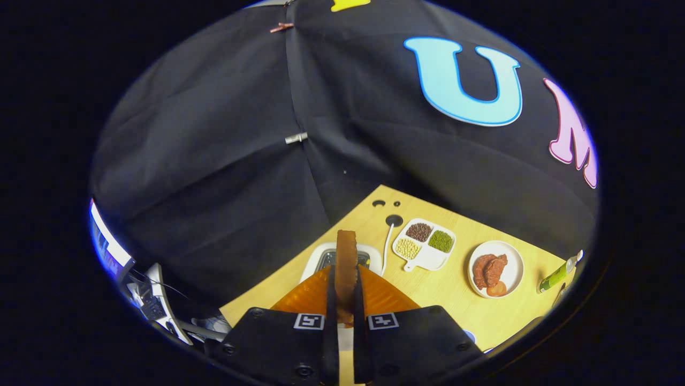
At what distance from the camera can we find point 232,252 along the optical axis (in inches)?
27.19

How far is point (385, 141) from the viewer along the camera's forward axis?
1.928 ft

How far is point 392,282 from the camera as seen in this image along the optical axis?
38.0 cm

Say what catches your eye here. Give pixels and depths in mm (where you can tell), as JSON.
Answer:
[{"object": "white cord", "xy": [387, 242]}, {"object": "plate", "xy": [497, 269]}, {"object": "wooden tabletop", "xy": [449, 289], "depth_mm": 325}]

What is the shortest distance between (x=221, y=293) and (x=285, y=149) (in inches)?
39.23

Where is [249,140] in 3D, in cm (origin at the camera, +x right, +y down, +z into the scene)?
(-38.7, -27.1, 58.1)

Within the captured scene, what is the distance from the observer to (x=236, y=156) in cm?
56.9

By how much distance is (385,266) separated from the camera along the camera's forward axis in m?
0.421

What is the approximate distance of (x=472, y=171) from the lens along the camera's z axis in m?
0.432

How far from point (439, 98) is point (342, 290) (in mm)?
527

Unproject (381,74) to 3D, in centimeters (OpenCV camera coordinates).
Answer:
(10.5, -44.7, 40.3)

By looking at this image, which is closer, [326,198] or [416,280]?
[416,280]

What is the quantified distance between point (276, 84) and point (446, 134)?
68.4 cm

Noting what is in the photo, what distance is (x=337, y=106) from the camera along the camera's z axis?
0.606 meters

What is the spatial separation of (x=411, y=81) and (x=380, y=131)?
24.5cm

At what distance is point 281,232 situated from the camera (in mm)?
865

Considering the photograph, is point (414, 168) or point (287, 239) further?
point (287, 239)

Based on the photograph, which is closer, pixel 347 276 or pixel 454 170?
pixel 347 276
